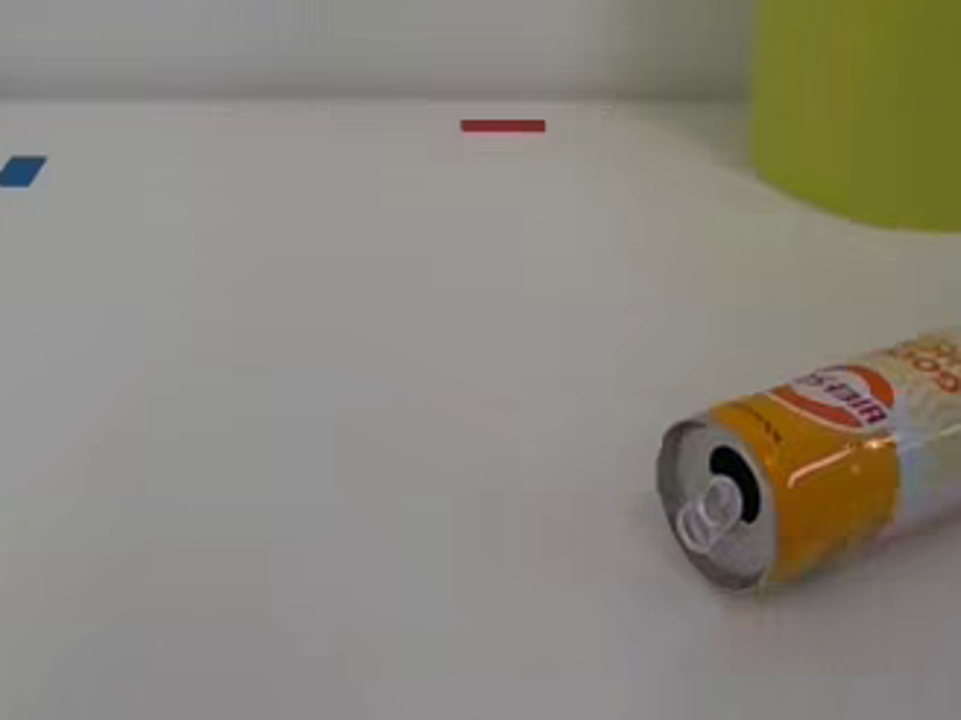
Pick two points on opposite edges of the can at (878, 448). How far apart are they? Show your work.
Physical size ≈ 5.2 cm
Opposite edges: (848, 362), (907, 530)
Size in the image = √((907 − 848)² + (530 − 362)²) = 178 px
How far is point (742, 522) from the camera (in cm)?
31.8
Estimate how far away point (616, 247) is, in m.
0.50
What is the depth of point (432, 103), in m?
0.64
